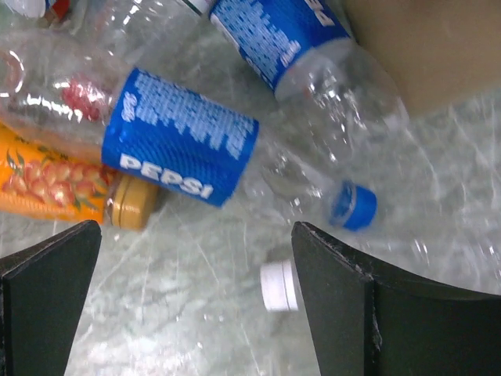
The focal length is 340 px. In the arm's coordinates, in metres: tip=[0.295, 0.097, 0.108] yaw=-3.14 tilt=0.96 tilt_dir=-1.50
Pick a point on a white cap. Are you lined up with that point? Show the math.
White cap: at (277, 276)
Going straight down, the gripper lands at: (215, 224)
Error right in the picture: about 0.041 m
Error up in the picture: about -0.031 m
Picture right, in the arm's axes = (cos(yaw), sin(yaw)) = (cos(-3.14), sin(-3.14)) = (-1.000, -0.002)
Picture up, in the arm's axes = (-sin(yaw), cos(yaw)) = (0.002, -1.000)
Move = error right * picture right + error up * picture up = 0.041 * (-1.000, -0.002) + (-0.031) * (0.002, -1.000) = (-0.041, 0.031) m
New position = tip + move = (0.295, 0.097) + (-0.041, 0.031) = (0.254, 0.128) m
Distance to move = sqrt((-0.041)^2 + 0.031^2) = 0.051 m
Lined up (within 0.02 m)? 0.051 >= 0.02, so no
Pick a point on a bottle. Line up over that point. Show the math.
Bottle: at (333, 86)
Going straight down, the gripper lands at: (215, 224)
Error right in the picture: about 0.072 m
Error up in the picture: about 0.080 m
Picture right, in the arm's axes = (cos(yaw), sin(yaw)) = (cos(-3.14), sin(-3.14)) = (-1.000, -0.002)
Picture up, in the arm's axes = (-sin(yaw), cos(yaw)) = (0.002, -1.000)
Move = error right * picture right + error up * picture up = 0.072 * (-1.000, -0.002) + 0.080 * (0.002, -1.000) = (-0.072, -0.080) m
New position = tip + move = (0.295, 0.097) + (-0.072, -0.080) = (0.223, 0.017) m
Distance to move = sqrt((-0.072)^2 + (-0.080)^2) = 0.108 m
Already lined up (within 0.02 m)? 0.108 >= 0.02, so no
